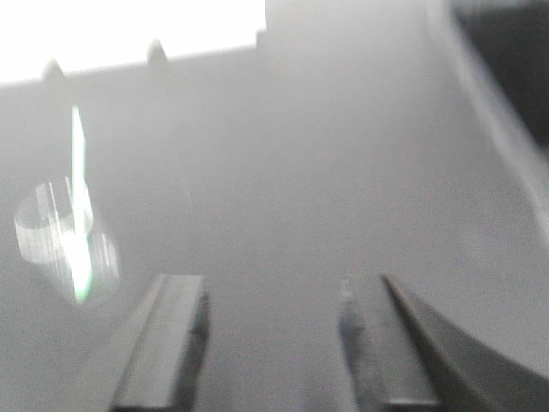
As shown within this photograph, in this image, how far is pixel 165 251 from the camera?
33.7cm

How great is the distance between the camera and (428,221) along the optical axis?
0.312 m

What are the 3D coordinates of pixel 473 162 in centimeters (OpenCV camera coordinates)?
(16.3, -2.6, 34.7)

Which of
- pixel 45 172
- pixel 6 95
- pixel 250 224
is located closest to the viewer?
pixel 250 224

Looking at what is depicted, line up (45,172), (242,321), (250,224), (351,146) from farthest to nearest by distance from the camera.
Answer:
1. (45,172)
2. (351,146)
3. (250,224)
4. (242,321)

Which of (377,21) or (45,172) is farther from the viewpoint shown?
(377,21)

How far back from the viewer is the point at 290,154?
397mm

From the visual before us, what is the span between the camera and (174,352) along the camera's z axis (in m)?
0.089

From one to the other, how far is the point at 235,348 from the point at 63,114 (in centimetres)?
40.9

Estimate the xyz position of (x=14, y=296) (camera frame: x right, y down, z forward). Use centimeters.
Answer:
(-20.1, 7.9, 33.0)

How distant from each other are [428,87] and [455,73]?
0.120 ft

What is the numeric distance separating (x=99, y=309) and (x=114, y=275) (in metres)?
0.028

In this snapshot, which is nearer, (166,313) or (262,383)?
(166,313)

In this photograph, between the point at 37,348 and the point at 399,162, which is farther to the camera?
the point at 399,162

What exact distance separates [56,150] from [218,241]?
26.0cm

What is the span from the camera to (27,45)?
1.881 ft

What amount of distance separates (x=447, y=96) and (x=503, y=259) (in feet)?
0.654

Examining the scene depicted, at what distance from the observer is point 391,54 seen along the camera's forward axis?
50.0 cm

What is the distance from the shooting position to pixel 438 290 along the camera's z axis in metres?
0.271

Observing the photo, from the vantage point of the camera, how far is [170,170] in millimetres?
412

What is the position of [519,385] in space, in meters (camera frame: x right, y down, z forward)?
(0.039, 0.031, 0.068)

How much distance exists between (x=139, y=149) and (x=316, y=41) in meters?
0.273

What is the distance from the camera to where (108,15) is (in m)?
0.562
